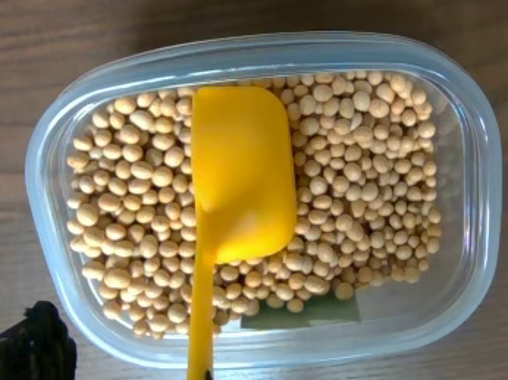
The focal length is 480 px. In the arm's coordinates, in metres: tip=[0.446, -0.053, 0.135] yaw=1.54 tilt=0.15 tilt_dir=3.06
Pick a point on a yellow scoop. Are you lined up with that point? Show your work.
Yellow scoop: at (242, 159)
Where the gripper would land: (291, 208)
Error right in the picture ≈ -0.017 m
Error up in the picture ≈ 0.017 m
Picture right, in the arm's axes = (cos(yaw), sin(yaw)) = (cos(1.54), sin(1.54)) = (0.031, 1.000)
Picture up, in the arm's axes = (-sin(yaw), cos(yaw)) = (-1.000, 0.031)
Move = error right × picture right + error up × picture up = -0.017 × (0.031, 1.000) + 0.017 × (-1.000, 0.031) = (-0.018, -0.016) m
Target = tip + move = (0.446, -0.053) + (-0.018, -0.016) = (0.428, -0.069) m
Length of the move = √((-0.018)² + (-0.016)²) = 0.024 m
Lined up (within 0.02 m)? 0.024 ≥ 0.02, so no
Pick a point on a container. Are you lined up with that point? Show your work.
Container: at (408, 313)
Where the gripper would land: (291, 208)
Error right in the picture ≈ 0.045 m
Error up in the picture ≈ -0.046 m
Picture right, in the arm's axes = (cos(yaw), sin(yaw)) = (cos(1.54), sin(1.54)) = (0.031, 1.000)
Picture up, in the arm's axes = (-sin(yaw), cos(yaw)) = (-1.000, 0.031)
Move = error right × picture right + error up × picture up = 0.045 × (0.031, 1.000) + (-0.046) × (-1.000, 0.031) = (0.047, 0.044) m
Target = tip + move = (0.446, -0.053) + (0.047, 0.044) = (0.493, -0.009) m
Length of the move = √(0.047² + 0.044²) = 0.064 m
Lined up (within 0.02 m)? 0.064 ≥ 0.02, so no
